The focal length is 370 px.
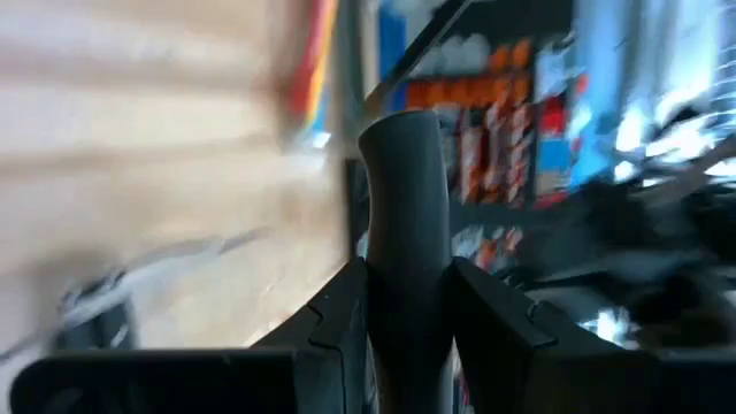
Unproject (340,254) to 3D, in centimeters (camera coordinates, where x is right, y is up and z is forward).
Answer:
(-4.8, -7.6, 59.9)

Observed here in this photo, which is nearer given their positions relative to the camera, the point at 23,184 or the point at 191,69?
the point at 23,184

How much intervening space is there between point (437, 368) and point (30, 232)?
0.759 ft

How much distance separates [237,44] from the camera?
35.0 centimetres

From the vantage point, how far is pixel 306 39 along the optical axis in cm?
42.1

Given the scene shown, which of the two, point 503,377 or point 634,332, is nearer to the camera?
point 503,377

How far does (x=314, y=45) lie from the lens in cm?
43.0

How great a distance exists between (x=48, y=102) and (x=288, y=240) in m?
0.275

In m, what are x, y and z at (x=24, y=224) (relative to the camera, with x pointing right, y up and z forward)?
(-0.187, -0.009, 0.197)

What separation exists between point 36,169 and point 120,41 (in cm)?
10.0

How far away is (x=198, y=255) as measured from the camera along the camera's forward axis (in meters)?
0.314

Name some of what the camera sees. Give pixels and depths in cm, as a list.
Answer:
- dark knife handle (405, 230): 9.6 cm

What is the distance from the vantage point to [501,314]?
0.069 metres

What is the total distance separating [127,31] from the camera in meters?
0.246

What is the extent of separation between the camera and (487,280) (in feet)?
0.283

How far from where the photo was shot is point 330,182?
0.554m

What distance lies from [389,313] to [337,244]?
0.497m
